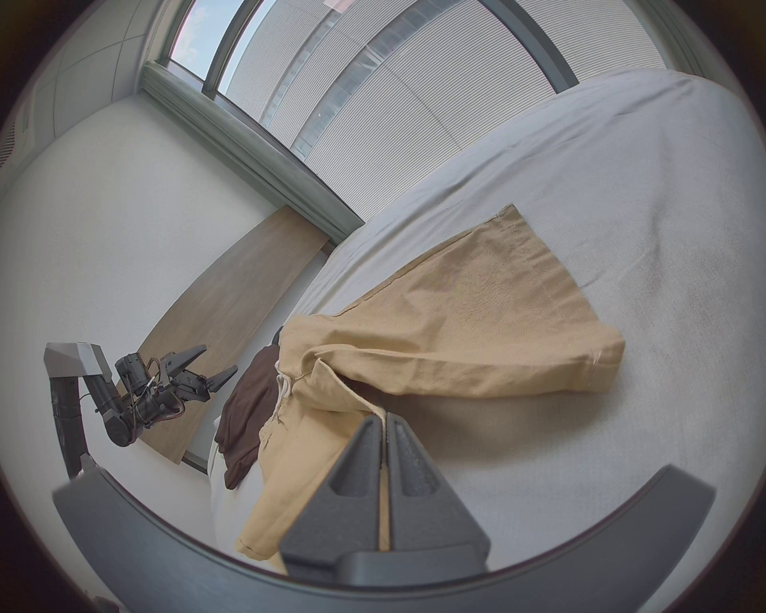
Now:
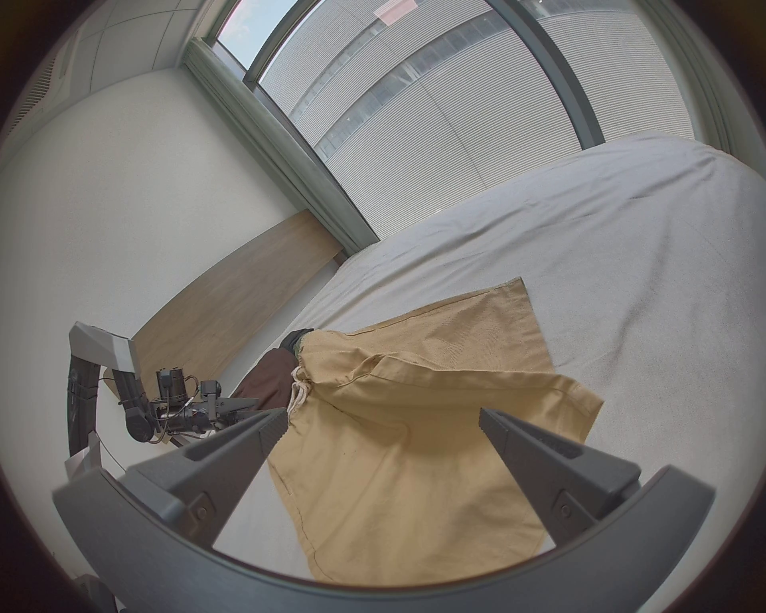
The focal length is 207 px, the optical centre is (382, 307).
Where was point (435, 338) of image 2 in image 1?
[420, 289]
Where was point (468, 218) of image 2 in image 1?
[449, 176]
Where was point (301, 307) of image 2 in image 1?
[293, 304]
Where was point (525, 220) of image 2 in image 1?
[507, 159]
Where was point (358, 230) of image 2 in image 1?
[342, 217]
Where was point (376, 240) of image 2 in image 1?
[361, 223]
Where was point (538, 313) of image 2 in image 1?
[542, 233]
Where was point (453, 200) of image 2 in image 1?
[433, 168]
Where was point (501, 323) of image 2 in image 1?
[498, 255]
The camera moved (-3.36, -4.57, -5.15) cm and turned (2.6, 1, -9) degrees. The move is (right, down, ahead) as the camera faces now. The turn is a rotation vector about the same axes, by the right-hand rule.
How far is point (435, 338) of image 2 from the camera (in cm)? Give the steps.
In image 1: (420, 289)
Lens distortion: small
With the camera's turn undone = (420, 289) rotated by (-2.6, -1, 9) degrees = (418, 304)
Parallax in y = 304 - 338 = -34 px
Pixels from centre = 304 - 307 = -3 px
Depth = (focal length * move down - pixels from centre * move ahead) / parallax = (207 * (-4.57) - (-3) * (-5.15)) / (-34) = (-945.99 - 15.45) / (-34) = -961.44 / (-34) = 28.3 cm
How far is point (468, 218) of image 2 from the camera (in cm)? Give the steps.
In image 1: (449, 176)
Lens distortion: too large to triangulate
Depth by eye ≈ 63.3 cm
